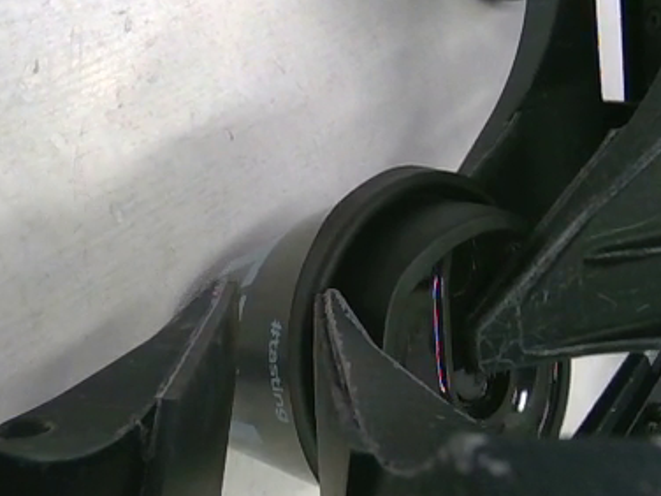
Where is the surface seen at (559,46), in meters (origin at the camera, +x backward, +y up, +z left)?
(-0.214, 0.062, -0.070)

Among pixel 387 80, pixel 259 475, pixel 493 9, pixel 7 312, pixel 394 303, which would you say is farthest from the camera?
pixel 493 9

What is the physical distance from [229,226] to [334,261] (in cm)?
10.3

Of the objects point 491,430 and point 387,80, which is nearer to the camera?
point 491,430

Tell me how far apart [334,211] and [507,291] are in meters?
0.044

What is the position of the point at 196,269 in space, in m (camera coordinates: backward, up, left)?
(-0.238, -0.008, 0.047)

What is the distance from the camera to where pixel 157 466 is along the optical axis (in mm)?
73

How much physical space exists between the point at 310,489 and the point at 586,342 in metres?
0.133

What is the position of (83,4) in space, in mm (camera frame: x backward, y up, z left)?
(-220, 80, 81)

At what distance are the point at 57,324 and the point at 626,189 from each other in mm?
161

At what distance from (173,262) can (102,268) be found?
0.025 meters

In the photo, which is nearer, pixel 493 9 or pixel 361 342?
pixel 361 342

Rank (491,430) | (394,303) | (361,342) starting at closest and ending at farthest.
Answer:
(361,342), (394,303), (491,430)

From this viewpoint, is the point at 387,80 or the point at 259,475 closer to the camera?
the point at 259,475

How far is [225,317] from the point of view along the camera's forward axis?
0.128 metres

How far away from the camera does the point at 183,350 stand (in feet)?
0.337

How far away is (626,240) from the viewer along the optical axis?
164 millimetres

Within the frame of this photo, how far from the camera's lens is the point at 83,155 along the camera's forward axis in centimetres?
21.5

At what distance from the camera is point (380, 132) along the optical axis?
0.993 feet

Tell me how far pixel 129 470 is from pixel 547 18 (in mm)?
198

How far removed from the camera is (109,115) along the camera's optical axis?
8.76 inches

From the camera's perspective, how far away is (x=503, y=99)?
0.225 metres

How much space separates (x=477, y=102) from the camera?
35.0cm
